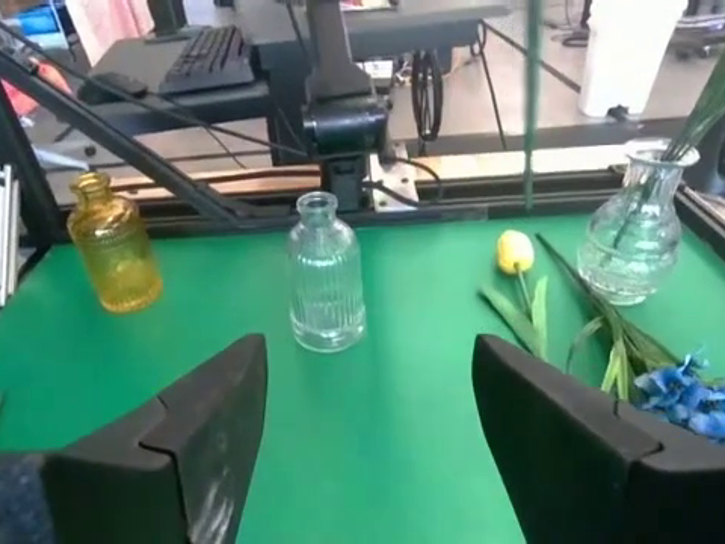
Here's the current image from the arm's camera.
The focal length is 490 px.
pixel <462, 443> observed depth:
342 millimeters
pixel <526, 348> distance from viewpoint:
411 millimeters
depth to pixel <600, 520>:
66 millimeters
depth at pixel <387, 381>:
387 millimeters
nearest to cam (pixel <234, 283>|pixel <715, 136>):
Pixel <234, 283>
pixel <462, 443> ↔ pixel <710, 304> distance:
270 millimeters
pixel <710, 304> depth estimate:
442 millimeters
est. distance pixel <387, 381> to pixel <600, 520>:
326 millimeters
